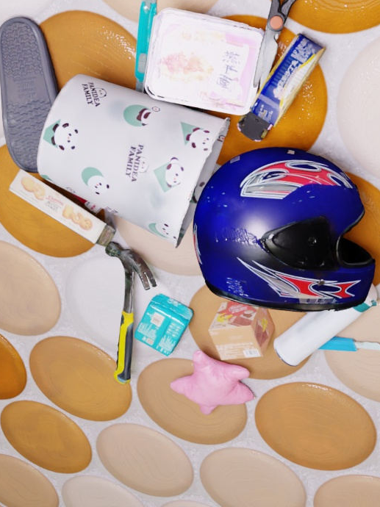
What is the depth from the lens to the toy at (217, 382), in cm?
145.9
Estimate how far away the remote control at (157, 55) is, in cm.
110.8
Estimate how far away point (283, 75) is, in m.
0.990
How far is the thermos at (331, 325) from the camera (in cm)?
126.4
